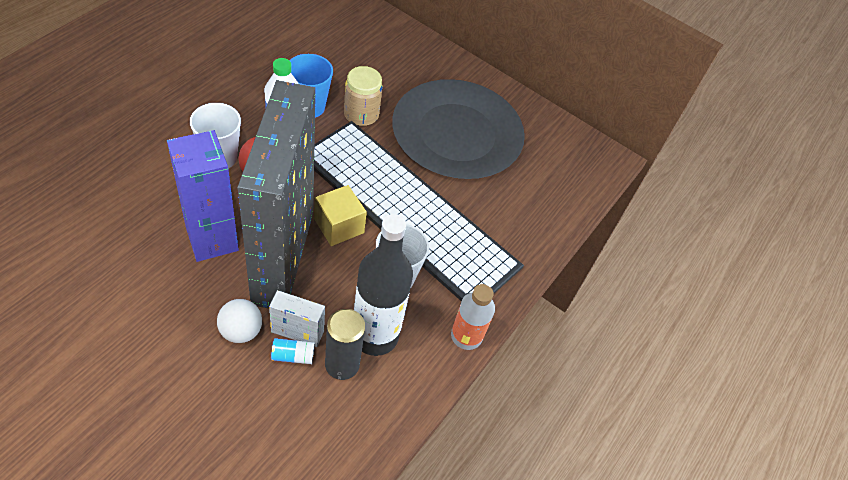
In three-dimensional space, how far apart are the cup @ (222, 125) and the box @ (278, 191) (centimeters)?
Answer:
44cm
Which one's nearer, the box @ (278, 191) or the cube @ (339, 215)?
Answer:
the box
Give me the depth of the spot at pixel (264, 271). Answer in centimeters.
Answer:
110cm
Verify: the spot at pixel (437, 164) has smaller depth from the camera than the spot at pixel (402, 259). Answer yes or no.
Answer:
no
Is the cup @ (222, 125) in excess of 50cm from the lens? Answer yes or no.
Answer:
yes
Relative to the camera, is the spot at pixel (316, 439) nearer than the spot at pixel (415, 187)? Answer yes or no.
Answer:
yes
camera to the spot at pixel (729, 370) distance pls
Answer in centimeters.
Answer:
199cm
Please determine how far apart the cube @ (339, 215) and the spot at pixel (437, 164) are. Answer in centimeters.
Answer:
25cm
